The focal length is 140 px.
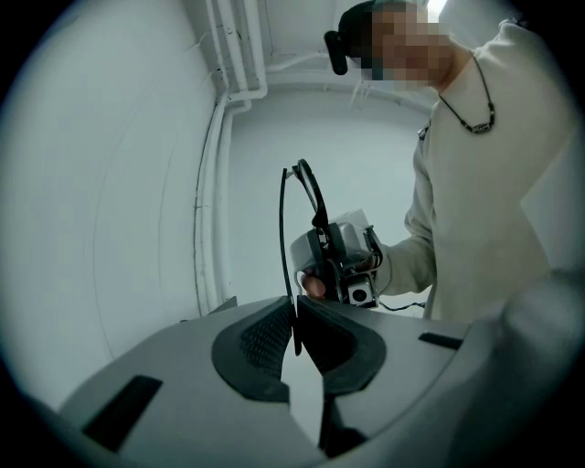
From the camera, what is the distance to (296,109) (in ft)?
4.105

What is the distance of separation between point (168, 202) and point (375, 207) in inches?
55.19

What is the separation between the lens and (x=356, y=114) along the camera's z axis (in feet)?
4.055

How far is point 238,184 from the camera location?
1.048 m

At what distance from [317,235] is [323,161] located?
1.188 metres

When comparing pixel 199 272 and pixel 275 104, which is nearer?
pixel 199 272

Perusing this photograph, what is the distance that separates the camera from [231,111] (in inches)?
43.48

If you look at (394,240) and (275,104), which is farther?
(275,104)

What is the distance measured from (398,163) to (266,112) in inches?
59.10

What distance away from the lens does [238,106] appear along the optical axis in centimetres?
111.1

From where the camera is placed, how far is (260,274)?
92.9 centimetres

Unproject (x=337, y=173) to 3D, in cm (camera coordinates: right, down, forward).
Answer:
(38.3, -48.6, 109.2)

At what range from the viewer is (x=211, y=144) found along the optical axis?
883 mm

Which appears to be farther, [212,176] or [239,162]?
[239,162]

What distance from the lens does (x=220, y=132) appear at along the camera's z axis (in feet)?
3.426

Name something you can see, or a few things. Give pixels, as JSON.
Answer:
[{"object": "glasses", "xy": [281, 248]}]

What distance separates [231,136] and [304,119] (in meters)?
0.773

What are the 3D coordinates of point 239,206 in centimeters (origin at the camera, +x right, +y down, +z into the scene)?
(-41.3, -18.6, 101.4)
